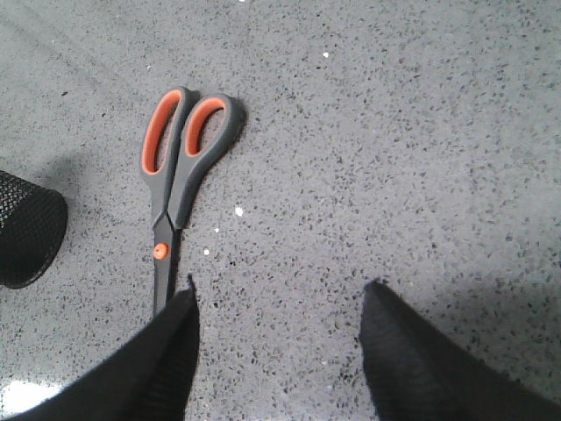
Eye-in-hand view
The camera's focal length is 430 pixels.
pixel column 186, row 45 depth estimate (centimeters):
34.5
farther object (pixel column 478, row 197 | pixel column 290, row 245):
pixel column 290, row 245
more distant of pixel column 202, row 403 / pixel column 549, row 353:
pixel column 202, row 403
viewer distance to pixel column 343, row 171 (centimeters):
23.3
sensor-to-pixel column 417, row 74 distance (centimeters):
23.4
